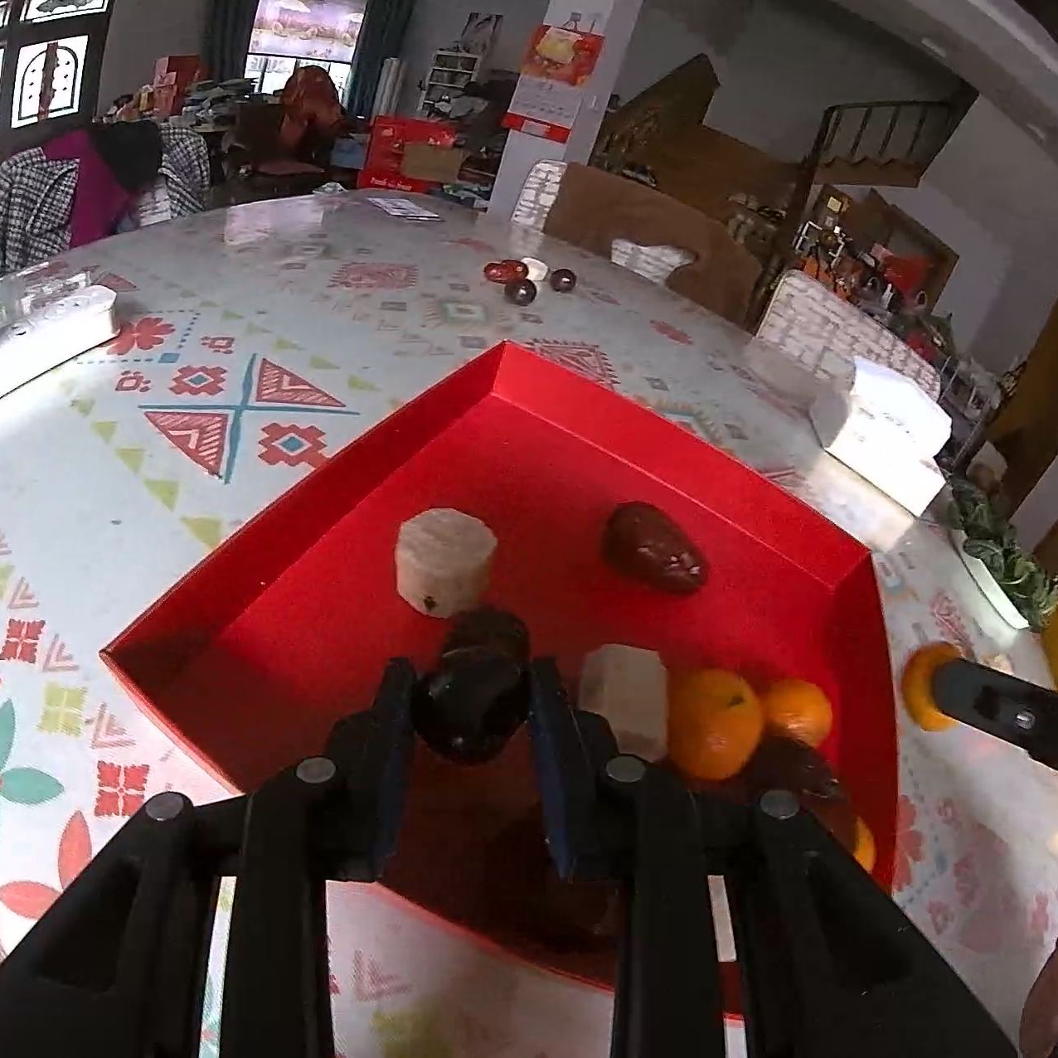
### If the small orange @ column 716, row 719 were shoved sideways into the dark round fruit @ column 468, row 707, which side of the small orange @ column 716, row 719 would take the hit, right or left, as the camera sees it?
Left

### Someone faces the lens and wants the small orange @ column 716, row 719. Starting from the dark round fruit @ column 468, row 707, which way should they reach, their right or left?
Left

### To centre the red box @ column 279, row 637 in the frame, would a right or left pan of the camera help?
Left

